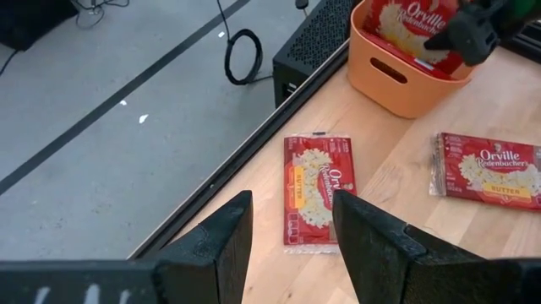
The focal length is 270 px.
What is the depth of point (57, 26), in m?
1.808
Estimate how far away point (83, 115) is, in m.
1.499
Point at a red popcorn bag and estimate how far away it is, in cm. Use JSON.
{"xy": [404, 21], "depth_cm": 37.7}
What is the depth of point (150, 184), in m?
1.320
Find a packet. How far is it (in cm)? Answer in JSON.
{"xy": [318, 164], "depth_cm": 40.3}
